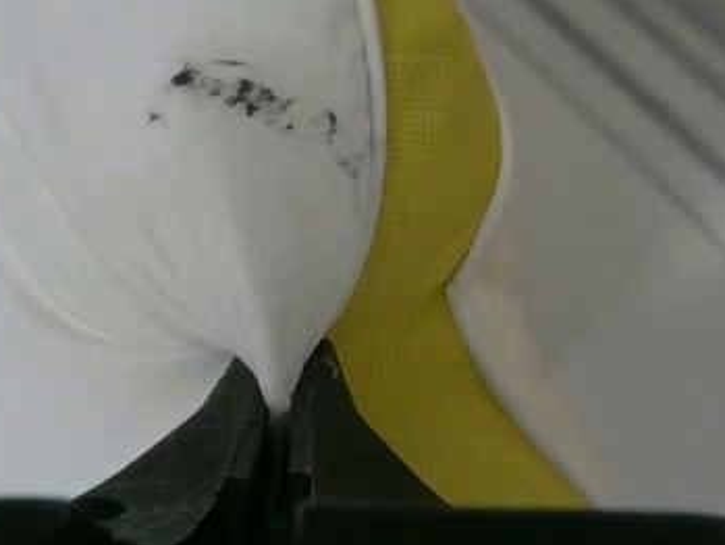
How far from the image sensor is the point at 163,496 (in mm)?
78

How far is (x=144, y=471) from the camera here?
85 mm

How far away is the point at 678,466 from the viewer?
356 mm

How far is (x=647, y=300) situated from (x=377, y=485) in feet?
1.036

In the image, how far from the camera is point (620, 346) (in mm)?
370

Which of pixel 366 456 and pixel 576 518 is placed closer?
pixel 576 518

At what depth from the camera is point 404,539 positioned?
1.30 inches

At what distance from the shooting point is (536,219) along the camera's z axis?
0.389m

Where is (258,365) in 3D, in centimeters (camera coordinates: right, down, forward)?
(-1.6, 1.4, 12.5)

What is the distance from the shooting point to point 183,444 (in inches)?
3.69

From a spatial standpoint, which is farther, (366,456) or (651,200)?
(651,200)

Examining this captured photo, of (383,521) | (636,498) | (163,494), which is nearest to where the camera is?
(383,521)

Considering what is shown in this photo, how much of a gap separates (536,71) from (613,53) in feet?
0.128

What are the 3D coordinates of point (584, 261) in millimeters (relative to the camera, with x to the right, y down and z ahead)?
(102, -5, 381)

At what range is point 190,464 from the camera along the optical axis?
0.287 feet

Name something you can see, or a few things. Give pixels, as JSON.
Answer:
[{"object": "pillow", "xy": [55, 138]}]

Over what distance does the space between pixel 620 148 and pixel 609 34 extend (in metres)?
0.062

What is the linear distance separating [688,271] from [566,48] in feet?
0.413
